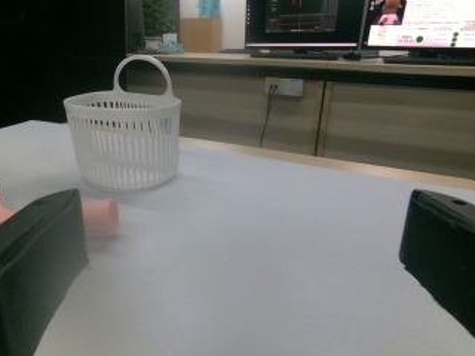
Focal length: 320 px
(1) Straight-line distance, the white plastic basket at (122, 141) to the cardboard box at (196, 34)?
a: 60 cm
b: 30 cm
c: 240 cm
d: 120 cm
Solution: c
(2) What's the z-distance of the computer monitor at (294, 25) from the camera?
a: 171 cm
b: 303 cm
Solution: a
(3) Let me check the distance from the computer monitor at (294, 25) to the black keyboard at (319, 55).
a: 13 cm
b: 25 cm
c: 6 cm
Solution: b
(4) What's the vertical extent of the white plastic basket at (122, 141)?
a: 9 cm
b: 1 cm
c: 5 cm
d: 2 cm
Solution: a
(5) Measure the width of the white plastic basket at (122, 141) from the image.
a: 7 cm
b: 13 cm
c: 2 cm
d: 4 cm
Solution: b
